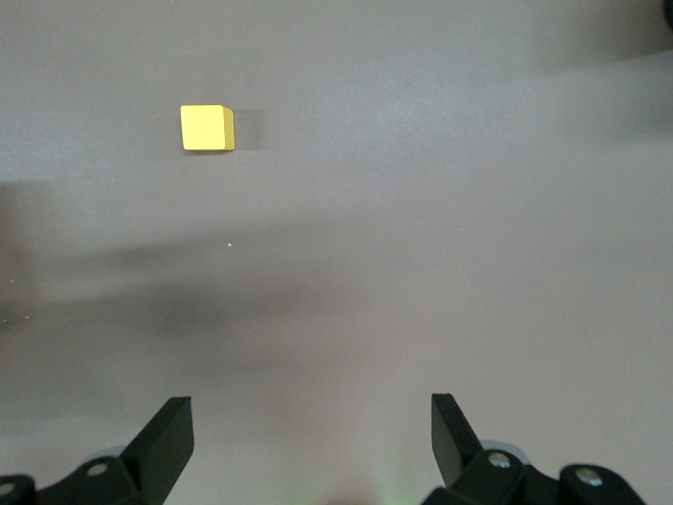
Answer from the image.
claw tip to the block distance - 0.393 metres
